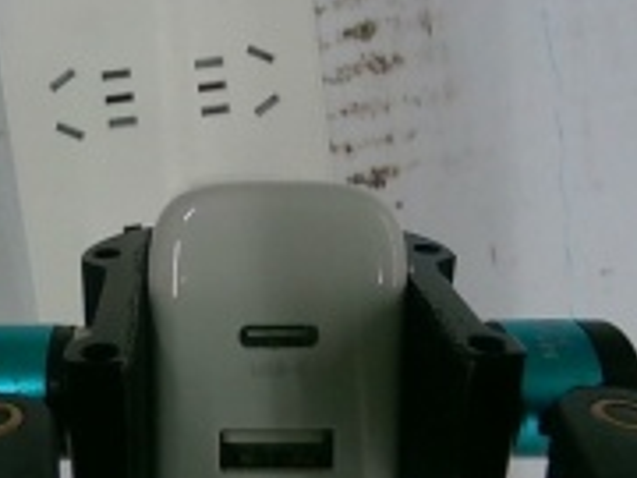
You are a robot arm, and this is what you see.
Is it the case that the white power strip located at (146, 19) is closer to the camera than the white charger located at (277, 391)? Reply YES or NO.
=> NO
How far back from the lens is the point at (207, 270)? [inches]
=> 3.5 inches.
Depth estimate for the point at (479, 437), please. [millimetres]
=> Roughly 83 millimetres.
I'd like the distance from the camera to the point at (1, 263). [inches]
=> Roughly 8.7 inches from the viewpoint.
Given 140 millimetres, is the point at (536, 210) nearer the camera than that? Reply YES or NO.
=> NO
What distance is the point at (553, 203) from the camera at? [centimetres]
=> About 26.4 centimetres from the camera.
